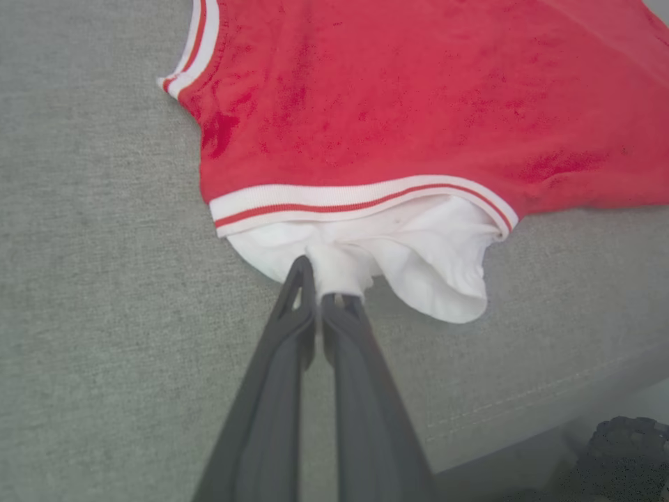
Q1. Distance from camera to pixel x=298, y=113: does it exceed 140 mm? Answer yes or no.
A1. Yes

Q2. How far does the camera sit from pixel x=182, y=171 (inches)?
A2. 6.6 in

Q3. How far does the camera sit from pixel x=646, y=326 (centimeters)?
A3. 19.9 cm

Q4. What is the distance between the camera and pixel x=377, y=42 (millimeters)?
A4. 223 mm

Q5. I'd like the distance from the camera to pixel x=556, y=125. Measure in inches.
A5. 8.7 in

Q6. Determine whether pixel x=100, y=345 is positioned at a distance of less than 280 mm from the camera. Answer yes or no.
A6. Yes

